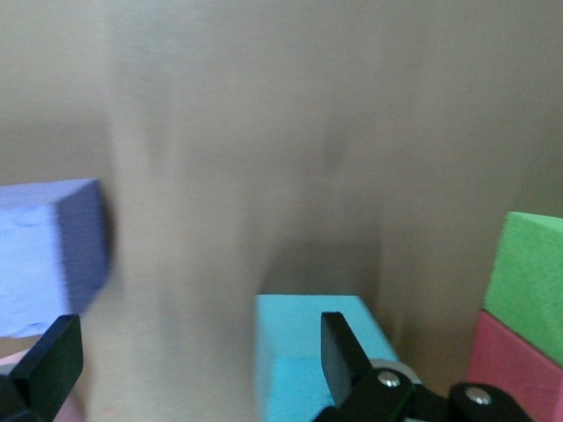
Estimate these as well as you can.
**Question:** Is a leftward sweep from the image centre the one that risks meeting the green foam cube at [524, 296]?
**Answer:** no

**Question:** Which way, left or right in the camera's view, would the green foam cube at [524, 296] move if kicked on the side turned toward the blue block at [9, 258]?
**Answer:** right

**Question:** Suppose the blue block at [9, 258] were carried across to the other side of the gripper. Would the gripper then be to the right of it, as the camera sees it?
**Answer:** no

